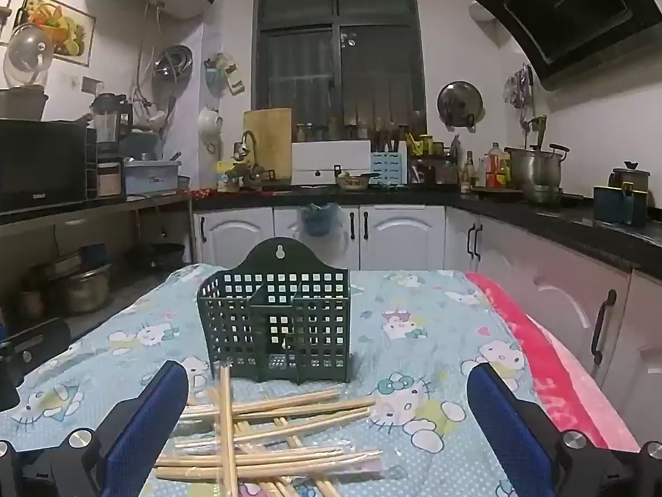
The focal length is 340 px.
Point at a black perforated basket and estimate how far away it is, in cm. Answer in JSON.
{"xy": [277, 313], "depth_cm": 37.9}
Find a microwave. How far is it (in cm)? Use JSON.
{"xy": [63, 157], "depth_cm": 77.2}
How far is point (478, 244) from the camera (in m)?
1.125
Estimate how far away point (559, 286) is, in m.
0.584
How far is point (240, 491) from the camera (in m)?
0.228
